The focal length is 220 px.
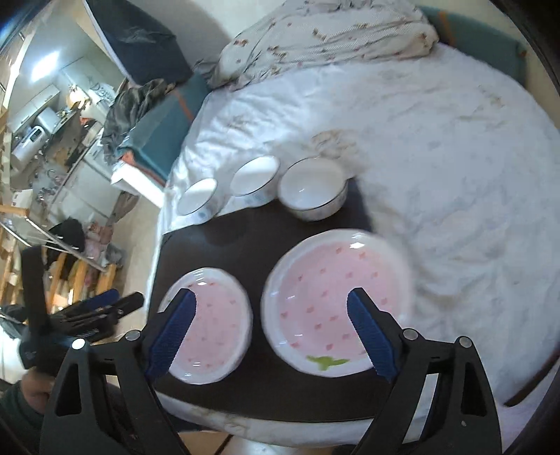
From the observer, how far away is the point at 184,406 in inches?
10.55

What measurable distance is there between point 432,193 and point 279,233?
272mm

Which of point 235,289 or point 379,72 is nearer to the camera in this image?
point 235,289

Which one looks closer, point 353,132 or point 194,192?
point 353,132

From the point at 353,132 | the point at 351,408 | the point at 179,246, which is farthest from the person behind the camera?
the point at 179,246

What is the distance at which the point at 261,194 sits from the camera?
38.4 cm

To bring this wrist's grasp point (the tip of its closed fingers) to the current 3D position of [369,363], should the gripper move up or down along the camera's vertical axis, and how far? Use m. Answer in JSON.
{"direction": "down", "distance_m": 0.109}

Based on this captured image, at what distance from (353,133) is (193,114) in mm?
843

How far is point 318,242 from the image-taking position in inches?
11.98

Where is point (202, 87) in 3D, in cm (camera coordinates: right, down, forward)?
(-41.4, -88.3, 103.6)

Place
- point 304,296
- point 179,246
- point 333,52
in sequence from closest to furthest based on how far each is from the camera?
point 304,296
point 179,246
point 333,52

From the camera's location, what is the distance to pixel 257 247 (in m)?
0.38

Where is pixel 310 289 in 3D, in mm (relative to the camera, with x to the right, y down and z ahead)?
(56, 81, 295)

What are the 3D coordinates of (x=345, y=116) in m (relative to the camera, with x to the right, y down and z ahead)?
(0.184, -0.286, 0.451)

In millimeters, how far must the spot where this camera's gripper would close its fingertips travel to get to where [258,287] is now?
219

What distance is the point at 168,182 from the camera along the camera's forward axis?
63.8cm

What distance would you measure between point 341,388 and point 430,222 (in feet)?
0.85

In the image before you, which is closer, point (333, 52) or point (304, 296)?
point (304, 296)

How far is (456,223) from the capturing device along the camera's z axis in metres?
0.23

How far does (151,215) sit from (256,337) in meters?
1.69

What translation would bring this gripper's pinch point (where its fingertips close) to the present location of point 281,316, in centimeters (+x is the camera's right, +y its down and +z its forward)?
(1.3, 7.7, 14.9)

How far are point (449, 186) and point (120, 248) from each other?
2067mm

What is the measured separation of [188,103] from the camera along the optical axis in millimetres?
865

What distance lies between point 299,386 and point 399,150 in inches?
17.00

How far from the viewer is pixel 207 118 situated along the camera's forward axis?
0.83 m

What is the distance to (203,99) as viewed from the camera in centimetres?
101.8

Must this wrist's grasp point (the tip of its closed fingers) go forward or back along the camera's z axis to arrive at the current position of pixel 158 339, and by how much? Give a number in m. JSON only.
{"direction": "back", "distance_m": 0.059}
